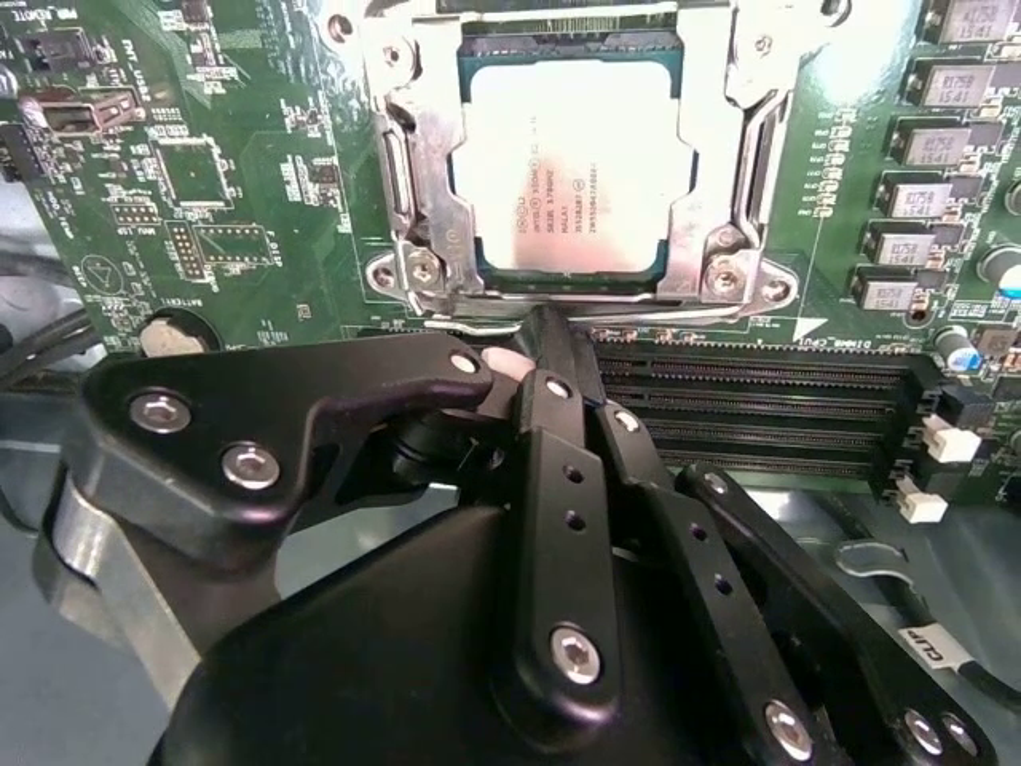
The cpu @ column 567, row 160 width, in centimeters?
4.9 centimeters
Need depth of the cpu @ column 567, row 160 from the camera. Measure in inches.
5.1 inches
